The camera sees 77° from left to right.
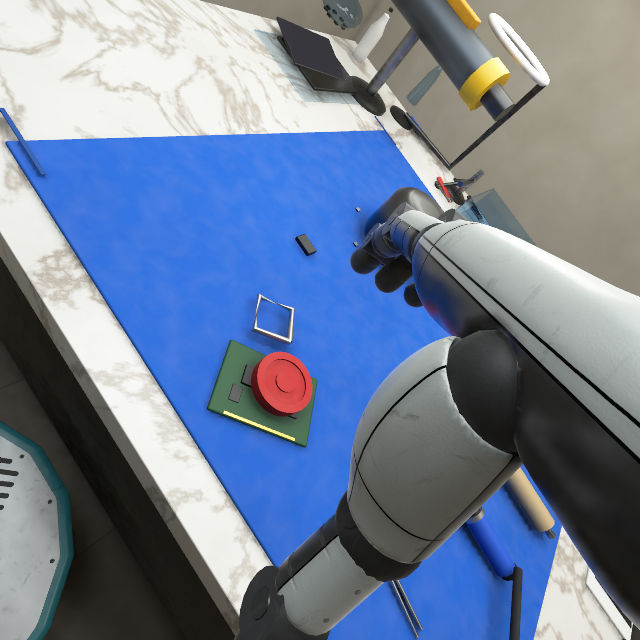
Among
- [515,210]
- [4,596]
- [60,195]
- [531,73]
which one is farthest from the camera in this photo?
[515,210]

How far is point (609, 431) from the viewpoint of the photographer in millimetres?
71

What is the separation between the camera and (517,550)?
854 millimetres

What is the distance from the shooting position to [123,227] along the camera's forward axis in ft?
2.17

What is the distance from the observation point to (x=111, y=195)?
67.7 centimetres

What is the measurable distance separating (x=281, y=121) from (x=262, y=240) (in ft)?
1.51

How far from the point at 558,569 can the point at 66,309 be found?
3.695ft

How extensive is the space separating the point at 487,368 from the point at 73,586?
1.32 m

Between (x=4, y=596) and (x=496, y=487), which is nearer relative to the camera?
(x=496, y=487)

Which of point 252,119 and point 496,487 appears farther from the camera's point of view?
point 252,119

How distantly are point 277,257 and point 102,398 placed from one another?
0.43m

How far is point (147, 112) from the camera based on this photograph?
32.42 inches

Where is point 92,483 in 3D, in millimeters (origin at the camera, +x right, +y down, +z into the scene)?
(-627, 450, 1108)

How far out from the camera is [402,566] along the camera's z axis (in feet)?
0.41

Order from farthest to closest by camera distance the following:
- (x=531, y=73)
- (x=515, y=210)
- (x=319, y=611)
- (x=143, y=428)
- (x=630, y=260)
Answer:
(x=515, y=210), (x=630, y=260), (x=531, y=73), (x=143, y=428), (x=319, y=611)

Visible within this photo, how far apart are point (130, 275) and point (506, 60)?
9.779 ft

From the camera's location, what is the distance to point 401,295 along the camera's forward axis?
103.6 centimetres

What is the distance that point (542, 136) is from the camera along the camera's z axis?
2647mm

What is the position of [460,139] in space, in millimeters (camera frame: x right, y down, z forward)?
(1033, -1327, 2957)

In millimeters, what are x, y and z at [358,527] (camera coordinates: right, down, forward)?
(12, 64, 124)

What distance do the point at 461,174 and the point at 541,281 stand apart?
3.29 m

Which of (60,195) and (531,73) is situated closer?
(60,195)

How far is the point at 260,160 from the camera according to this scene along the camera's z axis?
95.3 cm
